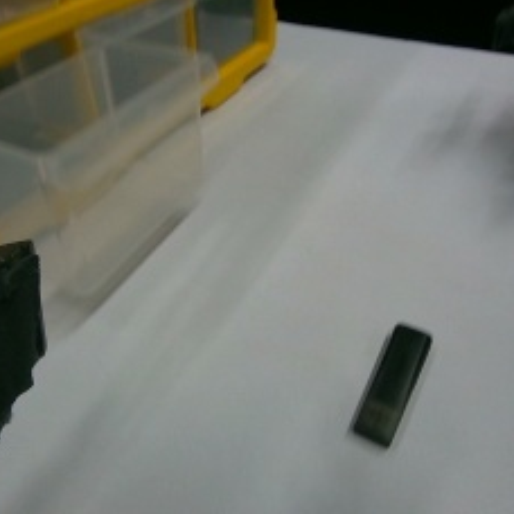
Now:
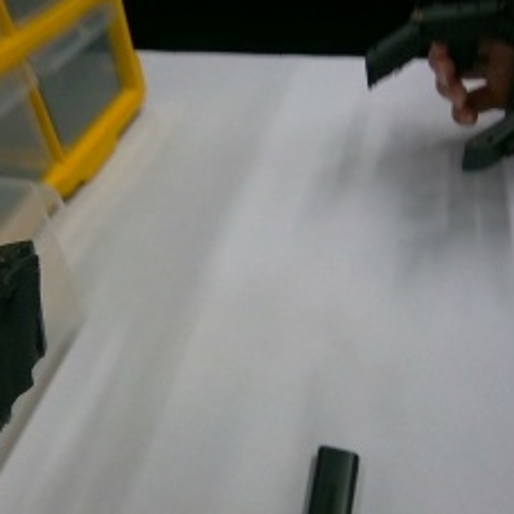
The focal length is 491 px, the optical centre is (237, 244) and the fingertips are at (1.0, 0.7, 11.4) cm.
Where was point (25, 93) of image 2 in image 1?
[183, 10]
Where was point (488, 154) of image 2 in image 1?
out of view
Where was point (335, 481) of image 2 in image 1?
[407, 352]
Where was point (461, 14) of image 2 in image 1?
out of view
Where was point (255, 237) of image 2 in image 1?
[357, 173]
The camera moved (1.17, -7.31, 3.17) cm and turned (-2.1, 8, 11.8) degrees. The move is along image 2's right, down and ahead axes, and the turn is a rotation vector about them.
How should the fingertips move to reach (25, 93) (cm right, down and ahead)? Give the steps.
Match in image 1: (183, 10)
Lens distortion: small
Without the rotation = (183, 10) rotated by (2.1, -8, -11.8) degrees = (59, 4)
Disparity in y = 4 - 93 = -89 px
Pixels from centre = 4 - 244 = -240 px
Depth = (focal length · move down - pixels from centre · move ahead) / disparity = (491 · (-7.31) - (-240) · 3.17) / (-89) = (-3589.21 - (-760.8)) / (-89) = -2828.41 / (-89) = 31.8 cm
Right of the camera = (x - centre x) · depth / focal length = (25 - 237) · 31.8 / 491 = -13.7 cm
Down from the camera = (y - centre y) · depth / focal length = (93 - 244) · 31.8 / 491 = -9.8 cm
From the fingertips = (right, down, depth) - fingertips = (-13.7, -9.8, 31.8) - (1.0, 0.7, 11.4) = (-14.7, -10.5, 20.4) cm
Between the fingers? no
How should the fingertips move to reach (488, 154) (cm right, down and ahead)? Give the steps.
Match in image 1: out of view, so can't triangulate
Depth ≈ 25.4 cm
Right of the camera = (x - centre x) · depth / focal length = (488 - 237) · 25.4 / 491 = 13.0 cm
Down from the camera = (y - centre y) · depth / focal length = (154 - 244) · 25.4 / 491 = -4.7 cm
From the fingertips = (right, down, depth) - fingertips = (13.0, -4.7, 25.4) - (1.0, 0.7, 11.4) = (12.0, -5.4, 14.0) cm
Between the fingers? no
